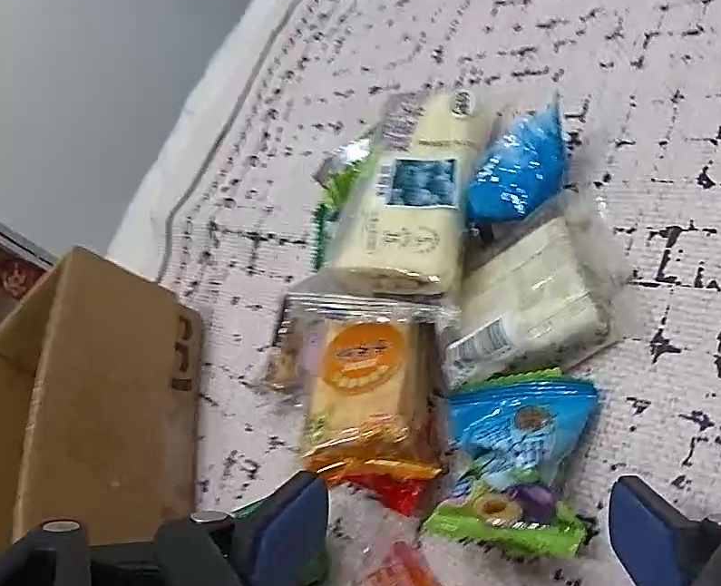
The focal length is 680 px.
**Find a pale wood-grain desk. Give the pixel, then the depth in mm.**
I don't see the pale wood-grain desk anywhere in the frame.

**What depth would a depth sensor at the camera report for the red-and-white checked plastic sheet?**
I'd need a view that shows the red-and-white checked plastic sheet, and this one doesn't.

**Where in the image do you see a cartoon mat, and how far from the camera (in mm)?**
I don't see the cartoon mat anywhere in the frame.

